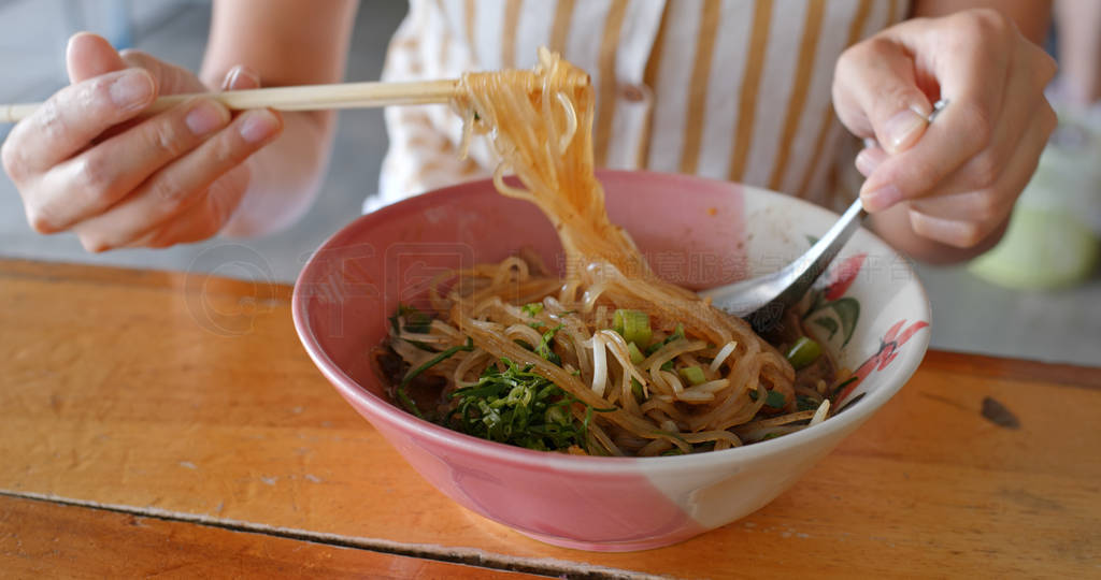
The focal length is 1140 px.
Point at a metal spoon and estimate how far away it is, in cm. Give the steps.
Pixel: (794, 275)
Edges: (741, 317), (946, 103)
Span in the image = sqrt((946 - 741)^2 + (317 - 103)^2) = 296 px
Real span ≈ 9.6 cm
Distance from the camera = focal length * real span / span in the image = 1140 * 9.6 / 296 = 37.0 cm
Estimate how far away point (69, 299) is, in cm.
42.8
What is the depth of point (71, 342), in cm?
40.2
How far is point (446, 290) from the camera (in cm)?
38.7
